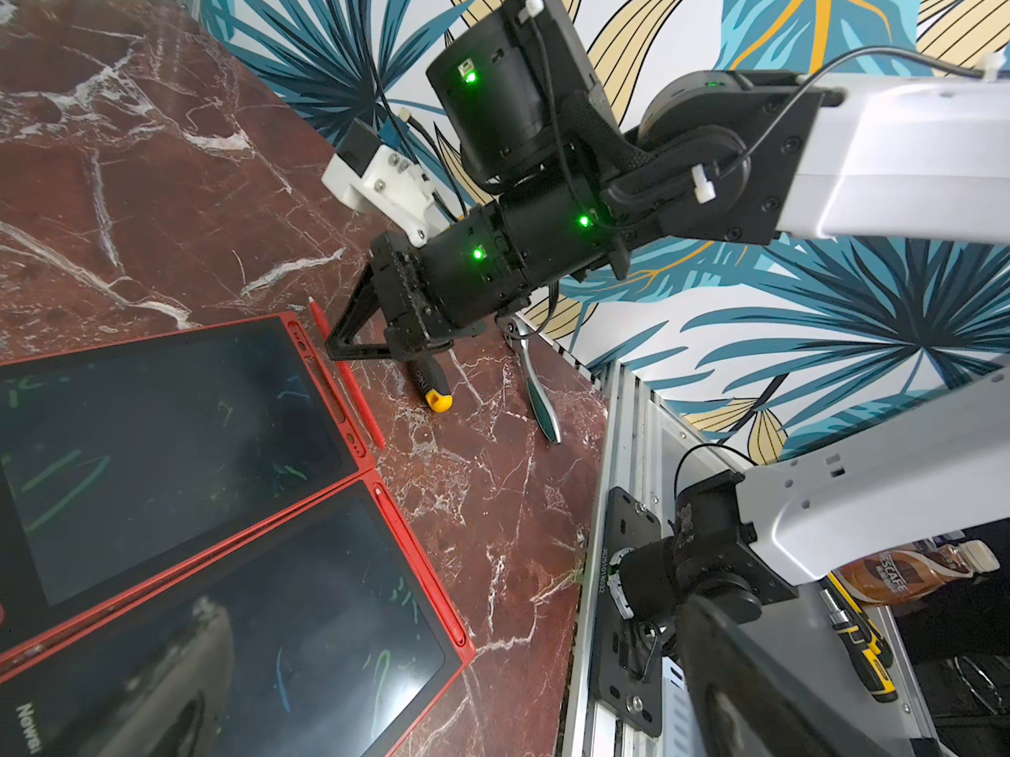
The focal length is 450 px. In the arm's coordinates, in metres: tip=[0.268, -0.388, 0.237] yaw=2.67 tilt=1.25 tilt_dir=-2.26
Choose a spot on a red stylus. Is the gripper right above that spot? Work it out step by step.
Red stylus: at (318, 315)
Where the gripper would land: (229, 715)
Gap right in the picture ~ -0.008 m (measured in the arm's xy plane; from this camera angle, the point appears right of the landing spot)
Gap up in the picture ~ 0.271 m
Picture right, in the arm's axes = (cos(yaw), sin(yaw)) = (cos(2.67), sin(2.67)) = (-0.891, 0.454)
Picture up, in the arm's axes = (-sin(yaw), cos(yaw)) = (-0.454, -0.891)
Move = gap right * picture right + gap up * picture up = -0.008 * (-0.891, 0.454) + 0.271 * (-0.454, -0.891) = (-0.116, -0.245) m
New position = tip + move = (0.268, -0.388) + (-0.116, -0.245) = (0.152, -0.633) m
Distance to move = sqrt((-0.116)**2 + (-0.245)**2) = 0.271 m
Lined up (within 0.02 m)? 0.271 >= 0.02, so no
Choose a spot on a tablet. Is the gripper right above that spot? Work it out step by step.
Tablet: at (94, 463)
Where the gripper would land: (229, 715)
Gap right in the picture ~ -0.106 m
Gap up in the picture ~ 0.104 m
Picture right, in the arm's axes = (cos(yaw), sin(yaw)) = (cos(2.67), sin(2.67)) = (-0.891, 0.454)
Picture up, in the arm's axes = (-sin(yaw), cos(yaw)) = (-0.454, -0.891)
Move = gap right * picture right + gap up * picture up = -0.106 * (-0.891, 0.454) + 0.104 * (-0.454, -0.891) = (0.047, -0.141) m
New position = tip + move = (0.268, -0.388) + (0.047, -0.141) = (0.315, -0.529) m
Distance to move = sqrt(0.047**2 + (-0.141)**2) = 0.149 m
Lined up (within 0.02 m)? 0.149 >= 0.02, so no
